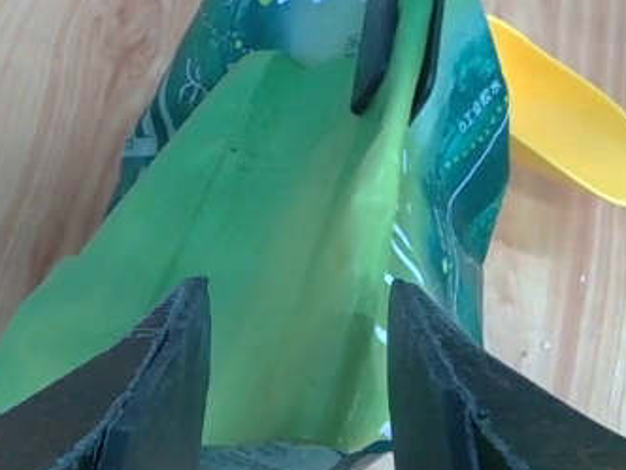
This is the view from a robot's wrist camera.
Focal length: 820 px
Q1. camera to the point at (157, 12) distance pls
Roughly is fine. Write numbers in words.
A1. forty centimetres

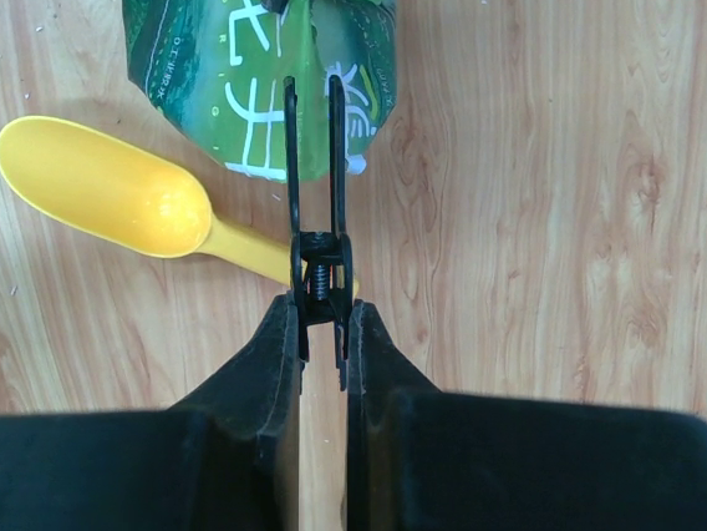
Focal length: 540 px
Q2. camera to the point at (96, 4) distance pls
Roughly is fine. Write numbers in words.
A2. thirty-one centimetres

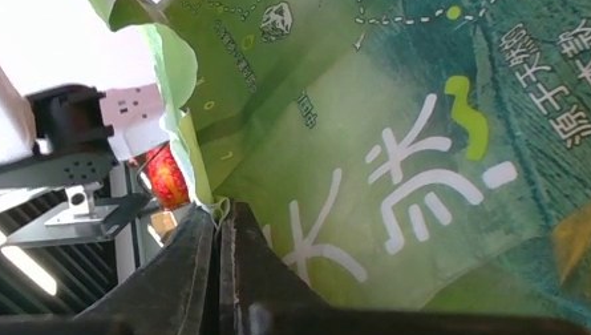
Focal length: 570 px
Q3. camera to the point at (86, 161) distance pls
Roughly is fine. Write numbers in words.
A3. fifty-five centimetres

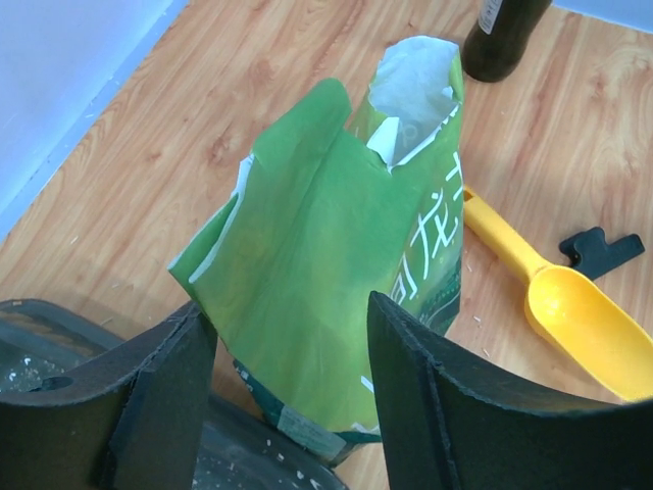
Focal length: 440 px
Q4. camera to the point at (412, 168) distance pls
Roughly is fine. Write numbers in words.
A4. twenty-two centimetres

